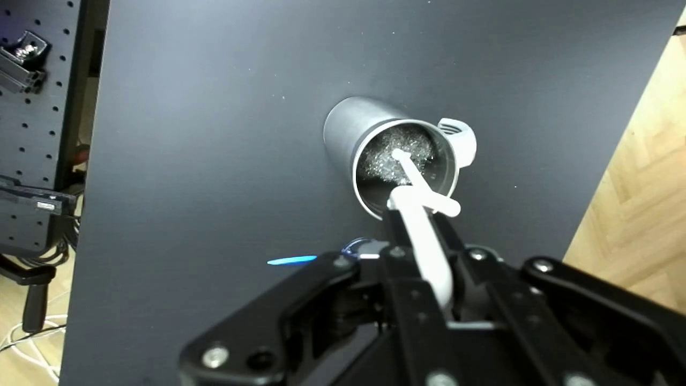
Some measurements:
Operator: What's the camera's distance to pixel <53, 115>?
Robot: About 18.5 inches from the camera.
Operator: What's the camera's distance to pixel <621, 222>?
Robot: About 58.8 inches from the camera.
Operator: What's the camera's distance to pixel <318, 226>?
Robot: About 21.9 inches from the camera.
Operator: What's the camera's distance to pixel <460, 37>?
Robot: About 19.9 inches from the camera.
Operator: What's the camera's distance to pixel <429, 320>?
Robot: About 3.5 inches from the camera.
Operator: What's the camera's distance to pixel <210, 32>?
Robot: About 18.5 inches from the camera.
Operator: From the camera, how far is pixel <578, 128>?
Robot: Pixel <578, 128> sits about 22.0 inches away.
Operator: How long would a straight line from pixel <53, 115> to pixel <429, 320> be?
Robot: They're about 21.4 inches apart.
